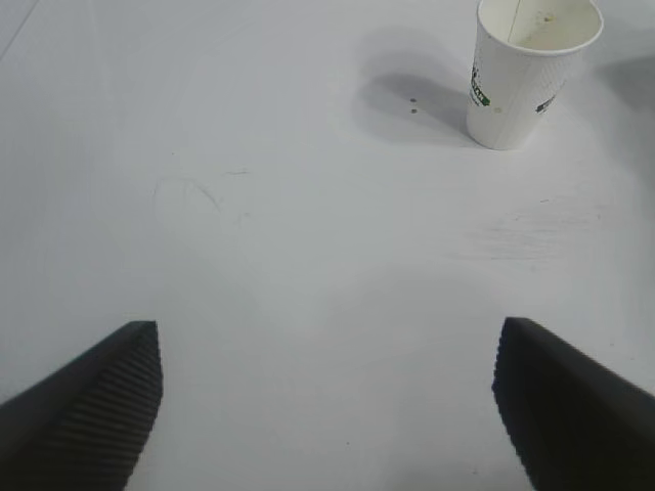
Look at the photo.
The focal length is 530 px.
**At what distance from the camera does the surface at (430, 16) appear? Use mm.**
around 564mm

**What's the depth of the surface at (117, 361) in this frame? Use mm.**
around 99mm

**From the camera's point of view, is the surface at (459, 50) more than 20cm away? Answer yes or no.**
yes

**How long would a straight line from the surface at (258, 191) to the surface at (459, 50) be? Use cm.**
around 25.7cm

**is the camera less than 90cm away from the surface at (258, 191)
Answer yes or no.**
yes

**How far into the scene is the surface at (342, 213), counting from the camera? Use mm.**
around 424mm

